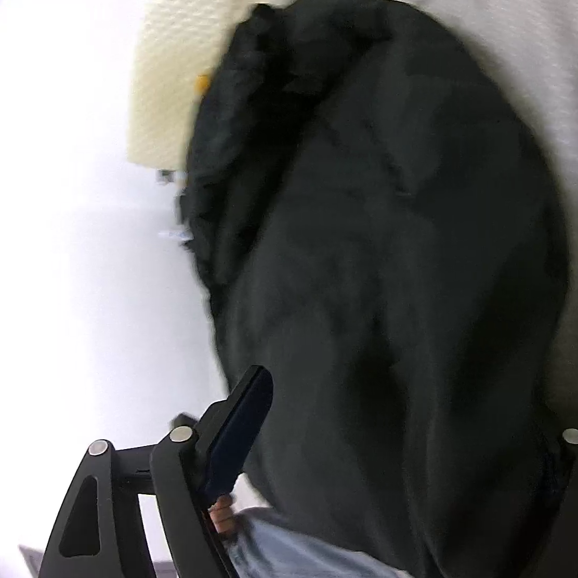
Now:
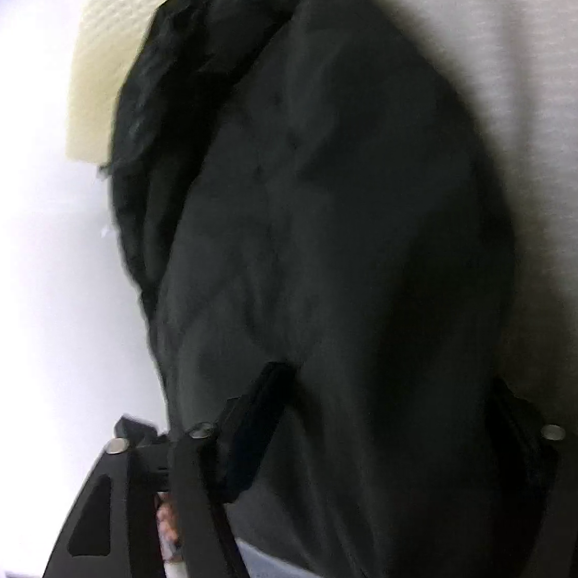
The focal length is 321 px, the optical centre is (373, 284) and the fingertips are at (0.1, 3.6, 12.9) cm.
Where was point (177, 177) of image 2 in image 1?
[260, 188]
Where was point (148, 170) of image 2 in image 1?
[228, 180]
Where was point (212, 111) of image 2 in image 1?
[297, 128]
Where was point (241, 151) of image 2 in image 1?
[333, 170]
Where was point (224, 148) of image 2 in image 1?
[313, 165]
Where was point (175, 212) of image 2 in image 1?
[254, 221]
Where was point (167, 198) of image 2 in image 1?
[247, 207]
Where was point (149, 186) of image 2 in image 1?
[228, 195]
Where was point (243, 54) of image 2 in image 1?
[328, 77]
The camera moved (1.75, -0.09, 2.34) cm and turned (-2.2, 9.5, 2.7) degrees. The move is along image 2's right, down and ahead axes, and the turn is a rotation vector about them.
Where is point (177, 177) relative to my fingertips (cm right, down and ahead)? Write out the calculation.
Same point in image 1: (260, 188)
Lens distortion: too large to triangulate
Estimated depth ≈ 23.5 cm
Right of the camera ≈ -17.4 cm
Down from the camera ≈ -9.5 cm
From the fingertips = (right, down, depth) − fingertips = (-17.4, -9.5, 23.5) − (0.1, 3.6, 12.9) = (-17.5, -13.1, 10.6) cm
Would closing now pinch that exact spot? no
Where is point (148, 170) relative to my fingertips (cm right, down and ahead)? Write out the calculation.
Same point in image 1: (228, 180)
Lens distortion: too large to triangulate
Estimated depth ≈ 22.1 cm
Right of the camera ≈ -20.1 cm
Down from the camera ≈ -10.1 cm
From the fingertips = (right, down, depth) − fingertips = (-20.1, -10.1, 22.1) − (0.1, 3.6, 12.9) = (-20.2, -13.7, 9.2) cm
Would closing now pinch that exact spot? no
